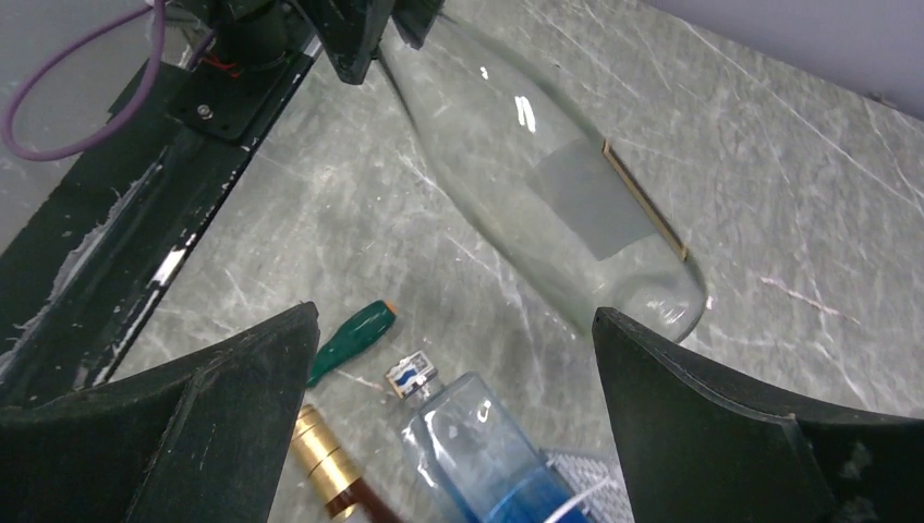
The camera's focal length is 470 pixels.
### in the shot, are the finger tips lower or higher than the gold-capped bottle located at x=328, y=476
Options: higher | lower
higher

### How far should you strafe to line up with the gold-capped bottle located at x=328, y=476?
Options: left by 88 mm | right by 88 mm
left by 88 mm

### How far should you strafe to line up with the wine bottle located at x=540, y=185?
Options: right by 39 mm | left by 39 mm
right by 39 mm

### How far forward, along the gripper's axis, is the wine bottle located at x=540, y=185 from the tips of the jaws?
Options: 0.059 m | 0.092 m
0.092 m

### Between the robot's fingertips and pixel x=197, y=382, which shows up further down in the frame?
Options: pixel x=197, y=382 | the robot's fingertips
pixel x=197, y=382

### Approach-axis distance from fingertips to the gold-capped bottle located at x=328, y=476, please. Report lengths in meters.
0.009 m.

